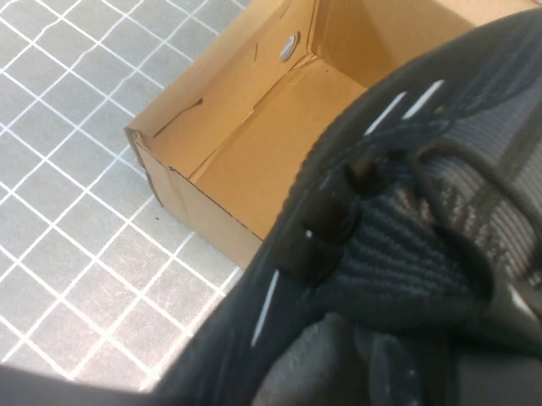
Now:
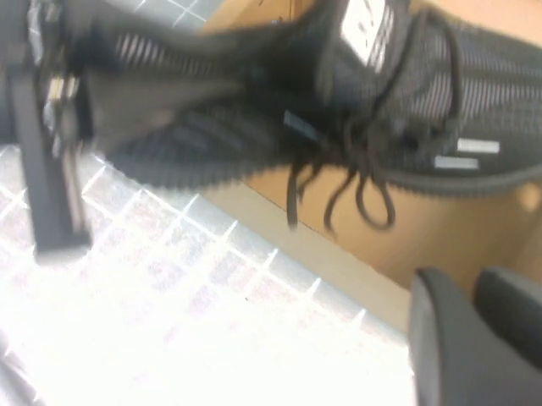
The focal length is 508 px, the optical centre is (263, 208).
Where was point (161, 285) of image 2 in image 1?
[144, 342]
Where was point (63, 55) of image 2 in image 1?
moved
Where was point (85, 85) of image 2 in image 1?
moved
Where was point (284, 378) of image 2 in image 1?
out of view
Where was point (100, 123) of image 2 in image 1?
moved
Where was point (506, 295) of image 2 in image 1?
on the gripper
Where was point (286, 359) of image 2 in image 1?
out of view
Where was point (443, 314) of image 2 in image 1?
on the gripper
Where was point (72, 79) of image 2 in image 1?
moved
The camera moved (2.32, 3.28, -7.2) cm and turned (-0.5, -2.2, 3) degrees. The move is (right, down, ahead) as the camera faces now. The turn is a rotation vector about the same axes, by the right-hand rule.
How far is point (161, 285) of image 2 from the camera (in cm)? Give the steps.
In image 1: (144, 342)
Lens distortion: small
Without the rotation = (144, 342) rotated by (0.5, 2.2, -3) degrees = (172, 342)
Parallax in y = 342 - 285 = 57 px
Pixels from centre = 342 - 208 = 134 px
Depth = (focal length · move down - pixels from centre · move ahead) / parallax = (508 · 3.28 - 134 · (-7.2)) / 57 = (1666.24 - (-964.8)) / 57 = 2631.04 / 57 = 46.2 cm
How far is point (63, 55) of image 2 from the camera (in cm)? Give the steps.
In image 1: it moved, so can't triangulate
Depth ≈ 18.0 cm
